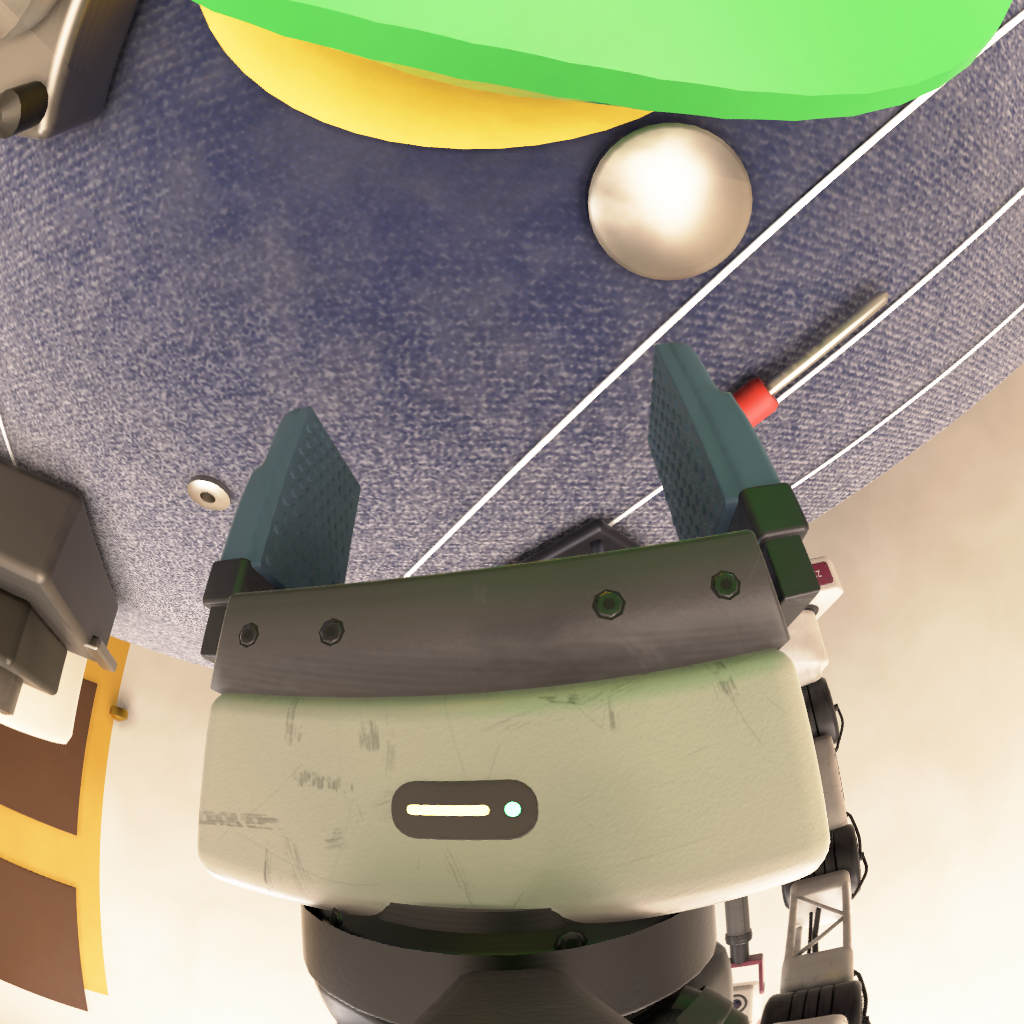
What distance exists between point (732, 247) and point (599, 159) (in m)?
0.087

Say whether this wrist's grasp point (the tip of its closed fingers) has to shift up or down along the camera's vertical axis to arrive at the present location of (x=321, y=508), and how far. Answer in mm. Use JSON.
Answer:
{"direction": "down", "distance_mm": 25}

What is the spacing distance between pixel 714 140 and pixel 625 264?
0.084 metres

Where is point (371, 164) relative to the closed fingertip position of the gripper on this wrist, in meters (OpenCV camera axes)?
(-0.060, -0.140, 0.038)

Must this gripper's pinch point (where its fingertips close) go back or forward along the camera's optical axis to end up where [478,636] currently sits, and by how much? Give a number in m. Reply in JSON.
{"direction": "back", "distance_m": 0.065}

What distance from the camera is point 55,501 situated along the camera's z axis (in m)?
0.296

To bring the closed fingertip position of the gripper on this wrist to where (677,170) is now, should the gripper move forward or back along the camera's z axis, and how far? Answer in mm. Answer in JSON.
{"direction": "forward", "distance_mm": 38}

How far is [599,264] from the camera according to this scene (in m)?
0.220

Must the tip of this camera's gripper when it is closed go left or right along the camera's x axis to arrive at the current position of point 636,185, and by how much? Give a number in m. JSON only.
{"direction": "right", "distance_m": 0.067}

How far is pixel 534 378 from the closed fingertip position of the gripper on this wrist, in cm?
16.8

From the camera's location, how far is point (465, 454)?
338 mm

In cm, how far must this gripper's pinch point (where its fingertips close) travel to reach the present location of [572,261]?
14.7

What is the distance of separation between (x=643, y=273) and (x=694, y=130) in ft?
0.278

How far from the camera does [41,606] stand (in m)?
0.304

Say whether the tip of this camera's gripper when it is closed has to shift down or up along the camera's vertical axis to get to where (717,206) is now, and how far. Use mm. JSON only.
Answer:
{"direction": "up", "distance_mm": 130}

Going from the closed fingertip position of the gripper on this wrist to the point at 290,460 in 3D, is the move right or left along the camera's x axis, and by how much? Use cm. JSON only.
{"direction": "left", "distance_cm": 4.9}

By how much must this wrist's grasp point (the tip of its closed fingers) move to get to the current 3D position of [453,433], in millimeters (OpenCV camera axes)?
(-35, -30, 191)

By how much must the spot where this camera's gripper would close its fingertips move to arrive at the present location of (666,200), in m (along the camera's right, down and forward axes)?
(0.083, -0.128, 0.051)

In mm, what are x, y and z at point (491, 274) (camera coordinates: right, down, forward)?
(-11, -128, 224)

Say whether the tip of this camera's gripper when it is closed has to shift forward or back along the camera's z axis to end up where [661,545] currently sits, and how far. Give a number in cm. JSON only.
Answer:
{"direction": "back", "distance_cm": 6.1}
